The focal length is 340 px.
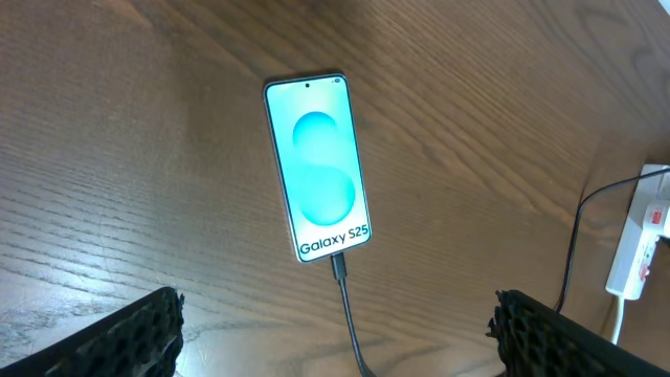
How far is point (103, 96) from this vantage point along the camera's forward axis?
21.4 cm

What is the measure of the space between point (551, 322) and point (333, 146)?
220mm

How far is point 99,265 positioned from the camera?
225 millimetres

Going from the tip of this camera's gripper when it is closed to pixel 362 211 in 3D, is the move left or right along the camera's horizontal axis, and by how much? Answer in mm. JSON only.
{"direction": "right", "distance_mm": 23}

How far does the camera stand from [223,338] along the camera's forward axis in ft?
0.87

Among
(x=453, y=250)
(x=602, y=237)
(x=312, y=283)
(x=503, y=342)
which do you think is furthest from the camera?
(x=602, y=237)

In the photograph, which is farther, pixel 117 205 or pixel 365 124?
pixel 365 124

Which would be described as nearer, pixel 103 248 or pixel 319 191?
pixel 103 248

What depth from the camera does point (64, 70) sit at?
0.20 metres

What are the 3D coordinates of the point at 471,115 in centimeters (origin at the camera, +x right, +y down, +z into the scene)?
(13.9, -7.6, 35.1)

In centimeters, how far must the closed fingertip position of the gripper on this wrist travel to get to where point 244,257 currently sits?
18.6

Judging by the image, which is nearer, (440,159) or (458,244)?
(440,159)

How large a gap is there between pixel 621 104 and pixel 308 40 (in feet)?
1.52

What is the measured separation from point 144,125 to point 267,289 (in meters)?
0.15

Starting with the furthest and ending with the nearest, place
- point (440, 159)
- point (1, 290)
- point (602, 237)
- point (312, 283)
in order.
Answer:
point (602, 237), point (440, 159), point (312, 283), point (1, 290)

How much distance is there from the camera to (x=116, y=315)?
0.08 metres

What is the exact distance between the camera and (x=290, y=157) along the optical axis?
0.27 metres

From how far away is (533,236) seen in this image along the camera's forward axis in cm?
41.8

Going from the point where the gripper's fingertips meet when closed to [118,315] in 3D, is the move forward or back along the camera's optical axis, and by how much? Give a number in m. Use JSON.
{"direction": "back", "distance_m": 0.019}

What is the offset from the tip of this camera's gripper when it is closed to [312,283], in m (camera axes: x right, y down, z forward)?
(-0.021, 0.047, 0.199)

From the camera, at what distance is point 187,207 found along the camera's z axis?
24.4cm

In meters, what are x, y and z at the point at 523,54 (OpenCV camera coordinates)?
(0.206, -0.149, 0.374)

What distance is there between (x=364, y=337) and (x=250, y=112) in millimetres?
231

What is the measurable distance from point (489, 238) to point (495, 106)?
0.15 meters

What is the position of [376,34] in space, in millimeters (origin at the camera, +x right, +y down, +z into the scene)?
(33, -134, 293)

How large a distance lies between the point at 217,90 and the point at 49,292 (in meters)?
0.17

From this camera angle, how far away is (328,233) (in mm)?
286
